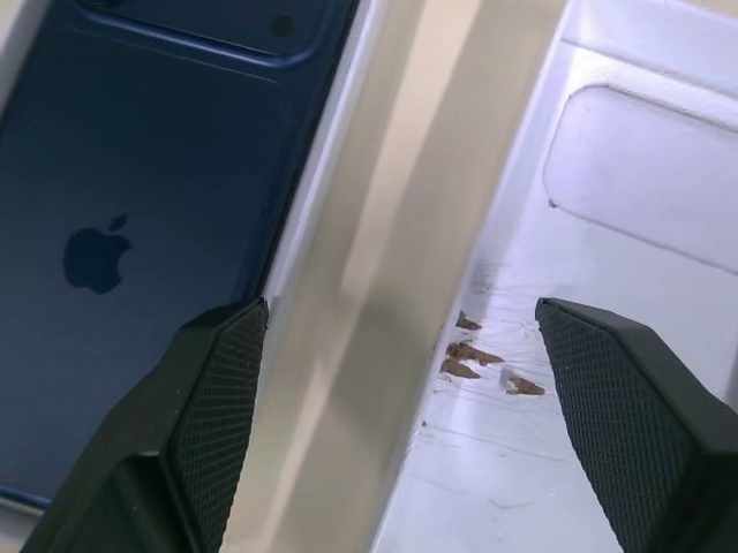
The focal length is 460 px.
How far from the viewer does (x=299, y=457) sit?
4.92 inches

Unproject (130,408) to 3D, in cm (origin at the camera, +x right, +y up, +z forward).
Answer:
(-3.1, -1.8, 6.1)

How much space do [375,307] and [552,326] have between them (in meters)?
0.049

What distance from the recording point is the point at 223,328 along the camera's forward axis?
76mm

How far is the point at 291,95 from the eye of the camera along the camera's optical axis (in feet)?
0.389

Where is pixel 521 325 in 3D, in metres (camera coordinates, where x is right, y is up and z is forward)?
(0.044, -0.014, 0.125)

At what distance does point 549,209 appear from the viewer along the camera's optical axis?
0.426 feet

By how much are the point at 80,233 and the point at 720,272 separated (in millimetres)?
168

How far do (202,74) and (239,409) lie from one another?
0.267 feet

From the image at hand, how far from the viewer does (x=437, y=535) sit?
119mm

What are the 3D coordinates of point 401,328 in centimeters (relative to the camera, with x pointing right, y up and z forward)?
(1.1, -1.5, 12.8)

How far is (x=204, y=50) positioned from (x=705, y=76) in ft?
0.461

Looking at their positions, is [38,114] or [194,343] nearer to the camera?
[194,343]

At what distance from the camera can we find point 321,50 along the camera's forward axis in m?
0.121

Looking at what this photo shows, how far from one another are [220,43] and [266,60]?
0.039ft

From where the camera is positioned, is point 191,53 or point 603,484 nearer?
point 603,484

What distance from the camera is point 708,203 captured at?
130mm

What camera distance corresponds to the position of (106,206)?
0.344ft

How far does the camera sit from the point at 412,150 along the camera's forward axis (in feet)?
0.436

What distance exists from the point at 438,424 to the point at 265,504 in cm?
5.2

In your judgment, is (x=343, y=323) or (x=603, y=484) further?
(x=343, y=323)
